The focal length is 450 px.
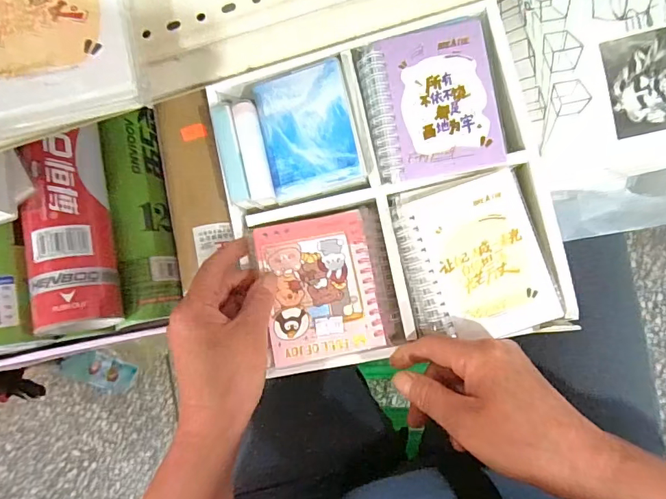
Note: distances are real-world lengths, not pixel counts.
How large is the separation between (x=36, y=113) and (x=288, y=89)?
0.659ft

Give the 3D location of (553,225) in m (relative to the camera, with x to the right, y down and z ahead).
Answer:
(0.167, -0.018, 0.340)

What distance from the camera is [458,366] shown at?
0.940 feet

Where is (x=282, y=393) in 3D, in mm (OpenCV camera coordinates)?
(-47, 134, 420)

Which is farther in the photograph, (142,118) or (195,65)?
(142,118)

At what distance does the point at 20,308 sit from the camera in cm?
36.3

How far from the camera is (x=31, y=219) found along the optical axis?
0.362m

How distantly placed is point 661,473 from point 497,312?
0.420 ft

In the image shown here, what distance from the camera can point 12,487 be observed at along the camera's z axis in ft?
3.224

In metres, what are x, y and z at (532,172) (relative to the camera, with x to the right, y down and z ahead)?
(0.154, -0.059, 0.346)

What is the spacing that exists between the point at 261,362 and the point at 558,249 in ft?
0.768

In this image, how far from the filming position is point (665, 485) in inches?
9.24

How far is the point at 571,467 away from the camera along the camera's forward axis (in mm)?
240

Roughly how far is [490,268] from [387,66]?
17.5cm

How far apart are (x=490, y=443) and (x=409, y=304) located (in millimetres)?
123

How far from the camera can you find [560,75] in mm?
389

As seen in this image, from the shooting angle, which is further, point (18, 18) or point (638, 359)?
point (638, 359)

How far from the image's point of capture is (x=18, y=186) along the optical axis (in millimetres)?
351

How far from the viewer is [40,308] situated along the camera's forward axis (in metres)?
0.350

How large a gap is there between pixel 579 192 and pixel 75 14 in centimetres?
38.2

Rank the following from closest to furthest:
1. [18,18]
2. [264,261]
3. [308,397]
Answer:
[18,18]
[264,261]
[308,397]

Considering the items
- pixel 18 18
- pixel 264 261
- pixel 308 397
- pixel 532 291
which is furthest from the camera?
pixel 308 397
